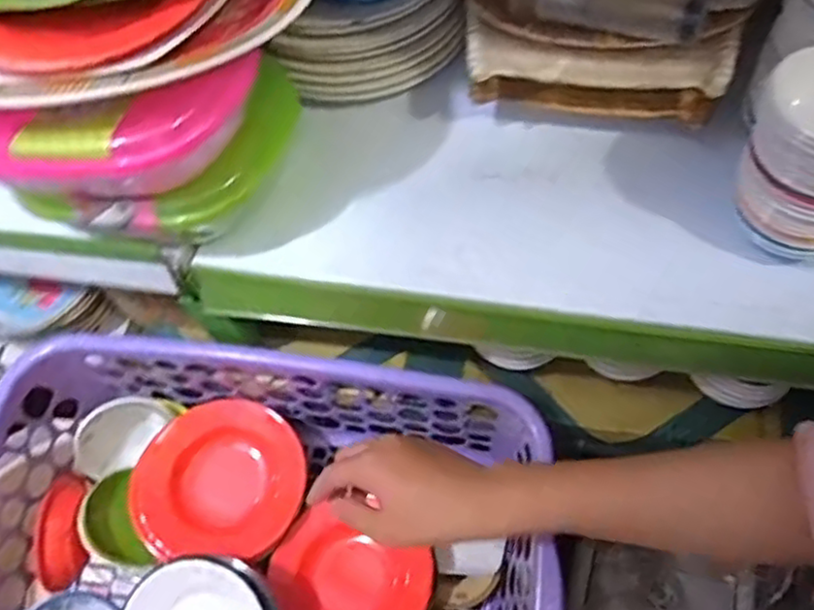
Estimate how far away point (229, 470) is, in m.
0.602
